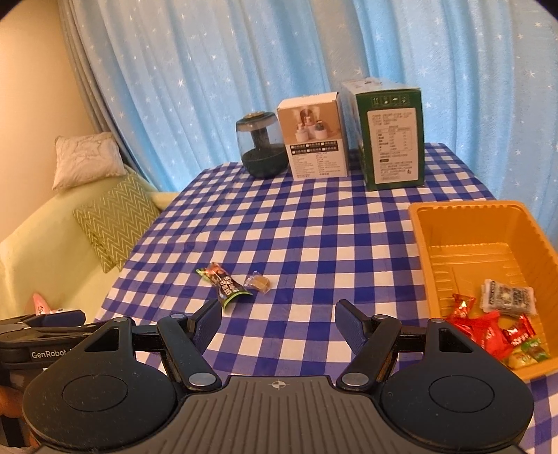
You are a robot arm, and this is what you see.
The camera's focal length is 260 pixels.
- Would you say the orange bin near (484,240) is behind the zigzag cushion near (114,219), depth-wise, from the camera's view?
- No
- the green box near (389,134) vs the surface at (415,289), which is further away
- The green box near (389,134)
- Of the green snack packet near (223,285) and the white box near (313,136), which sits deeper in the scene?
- The white box
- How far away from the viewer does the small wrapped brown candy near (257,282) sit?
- 38.5 centimetres
